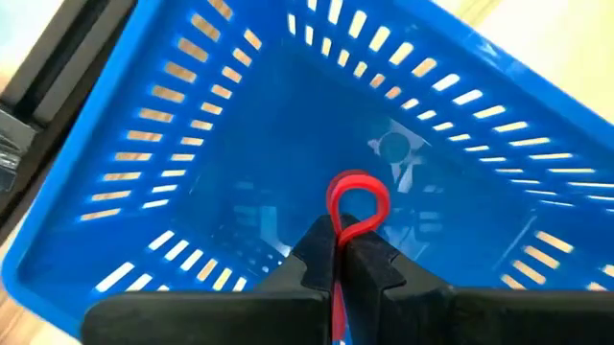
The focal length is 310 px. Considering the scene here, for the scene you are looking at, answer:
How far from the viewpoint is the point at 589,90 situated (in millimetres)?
118

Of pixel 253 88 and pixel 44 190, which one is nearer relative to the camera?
pixel 44 190

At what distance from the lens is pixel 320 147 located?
12.3cm

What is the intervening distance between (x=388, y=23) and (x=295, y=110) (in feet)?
0.185

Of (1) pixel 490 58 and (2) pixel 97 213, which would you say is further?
(2) pixel 97 213

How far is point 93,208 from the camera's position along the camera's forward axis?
8.8 cm

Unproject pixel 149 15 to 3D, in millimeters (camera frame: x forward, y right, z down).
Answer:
(68, -35, -35)

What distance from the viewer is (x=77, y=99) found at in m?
0.112

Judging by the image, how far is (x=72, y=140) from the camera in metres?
0.072

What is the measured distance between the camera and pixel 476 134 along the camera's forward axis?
9.8 cm

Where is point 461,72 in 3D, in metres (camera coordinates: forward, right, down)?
(0.072, 0.036, -0.024)

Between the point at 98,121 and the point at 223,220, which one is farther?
the point at 223,220

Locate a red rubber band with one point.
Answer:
(357,207)

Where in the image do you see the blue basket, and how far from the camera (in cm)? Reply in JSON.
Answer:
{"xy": [192, 152], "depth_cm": 11.7}

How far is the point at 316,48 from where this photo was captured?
11.0 centimetres

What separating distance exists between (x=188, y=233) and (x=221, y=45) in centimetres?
7.7

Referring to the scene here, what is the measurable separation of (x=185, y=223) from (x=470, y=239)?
0.386 feet

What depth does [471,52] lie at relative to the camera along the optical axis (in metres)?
0.064

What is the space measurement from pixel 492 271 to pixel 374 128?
76 mm
